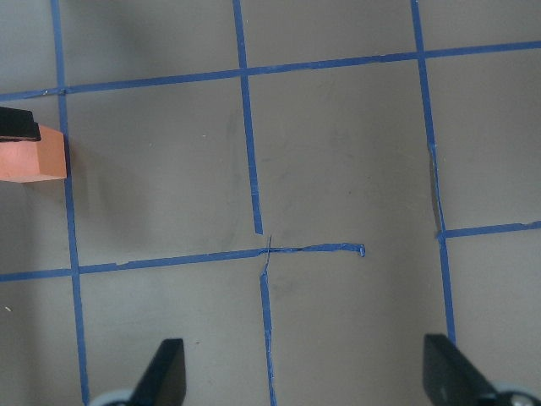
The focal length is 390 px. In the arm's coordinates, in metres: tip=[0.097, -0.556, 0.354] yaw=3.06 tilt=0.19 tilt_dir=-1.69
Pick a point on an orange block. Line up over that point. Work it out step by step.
Orange block: pixel (27, 161)
Going straight down, the gripper lands at: (282, 272)
Gap right in the picture ≈ -0.294 m
Gap up in the picture ≈ 0.139 m
Picture right, in the arm's axes = (cos(yaw), sin(yaw)) = (cos(3.06), sin(3.06)) = (-0.997, 0.082)
Picture up, in the arm's axes = (-sin(yaw), cos(yaw)) = (-0.082, -0.997)
Move = gap right × picture right + gap up × picture up = -0.294 × (-0.997, 0.082) + 0.139 × (-0.082, -0.997) = (0.282, -0.163) m
New position = tip + move = (0.097, -0.556) + (0.282, -0.163) = (0.379, -0.719) m
Distance to move = √(0.282² + (-0.163)²) = 0.326 m
Already lined up (within 0.02 m)? 0.326 ≥ 0.02, so no
